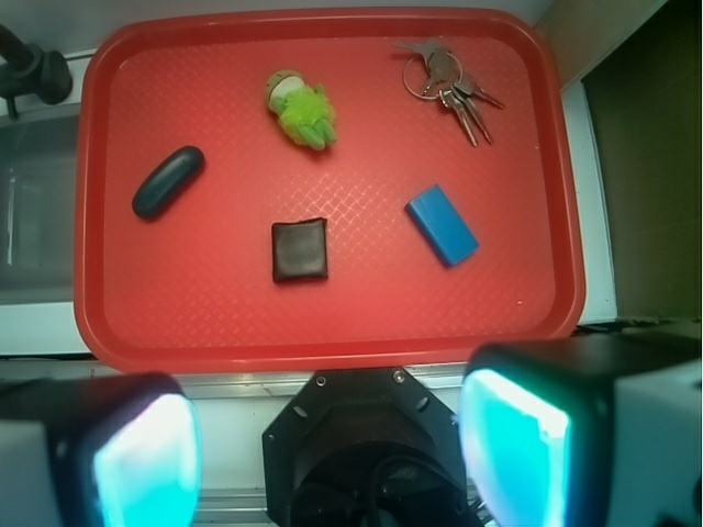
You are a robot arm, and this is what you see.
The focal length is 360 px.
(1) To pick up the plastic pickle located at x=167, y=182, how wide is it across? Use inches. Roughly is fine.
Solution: About 1 inch.
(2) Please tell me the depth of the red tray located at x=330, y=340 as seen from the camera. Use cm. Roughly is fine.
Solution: 28 centimetres from the camera.
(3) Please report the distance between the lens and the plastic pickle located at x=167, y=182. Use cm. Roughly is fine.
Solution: 28 centimetres from the camera.
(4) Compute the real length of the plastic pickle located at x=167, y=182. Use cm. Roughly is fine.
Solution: Best guess, 7 centimetres.
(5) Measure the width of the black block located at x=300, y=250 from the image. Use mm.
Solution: I'd put it at 41 millimetres.
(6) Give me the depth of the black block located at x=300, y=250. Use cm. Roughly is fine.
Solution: 28 centimetres, roughly.
